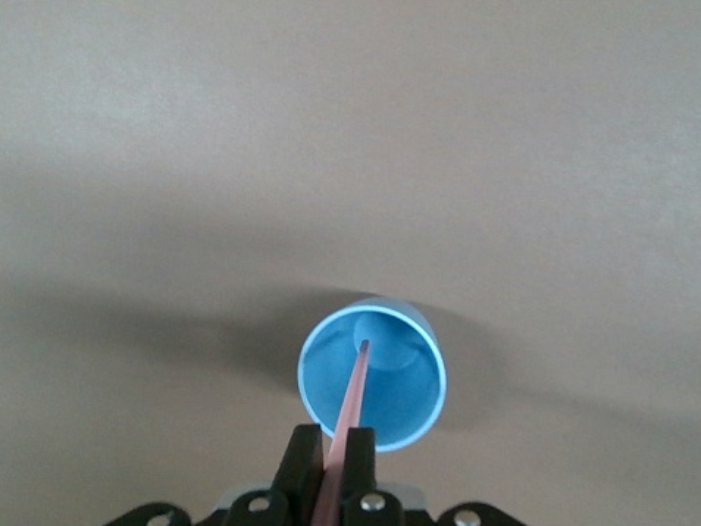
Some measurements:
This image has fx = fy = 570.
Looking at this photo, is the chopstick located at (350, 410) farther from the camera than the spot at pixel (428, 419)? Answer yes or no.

no

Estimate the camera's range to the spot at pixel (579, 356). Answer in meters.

0.381 meters

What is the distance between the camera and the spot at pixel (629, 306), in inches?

14.7 inches

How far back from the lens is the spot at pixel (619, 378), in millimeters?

378 millimeters

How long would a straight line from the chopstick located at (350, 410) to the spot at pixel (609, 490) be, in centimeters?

28.3 centimeters

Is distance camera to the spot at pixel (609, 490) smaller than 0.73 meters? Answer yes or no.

yes

